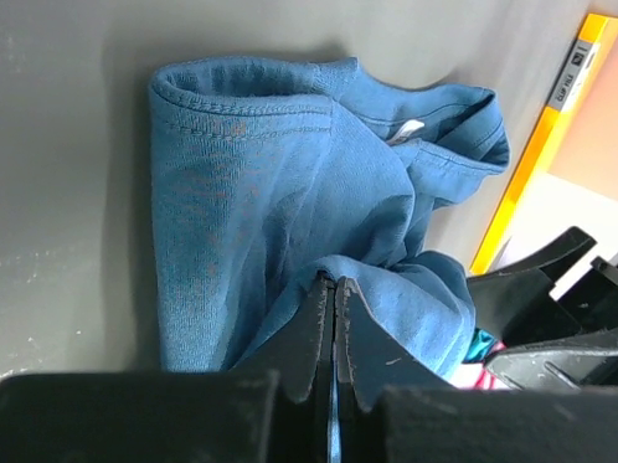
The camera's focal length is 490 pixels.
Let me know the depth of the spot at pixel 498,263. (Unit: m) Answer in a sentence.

From the viewpoint of this photo, the spot at pixel 498,263 is 0.800 m away.

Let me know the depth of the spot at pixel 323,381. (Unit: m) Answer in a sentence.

From the viewpoint of this photo, the spot at pixel 323,381 is 0.075 m away.

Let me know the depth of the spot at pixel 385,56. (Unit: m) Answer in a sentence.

From the viewpoint of this photo, the spot at pixel 385,56 is 0.209 m away.

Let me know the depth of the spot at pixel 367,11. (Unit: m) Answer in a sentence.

From the viewpoint of this photo, the spot at pixel 367,11 is 0.183 m away.

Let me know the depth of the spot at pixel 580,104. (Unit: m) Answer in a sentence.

From the viewpoint of this photo, the spot at pixel 580,104 is 0.650 m away.

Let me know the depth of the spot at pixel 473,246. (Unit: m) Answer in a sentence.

From the viewpoint of this photo, the spot at pixel 473,246 is 0.560 m away.

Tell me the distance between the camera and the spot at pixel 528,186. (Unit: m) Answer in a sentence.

The spot at pixel 528,186 has a depth from the camera of 0.548 m.

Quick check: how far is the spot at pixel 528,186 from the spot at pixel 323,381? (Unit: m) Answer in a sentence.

As the crow flies, the spot at pixel 528,186 to the spot at pixel 323,381 is 0.541 m.

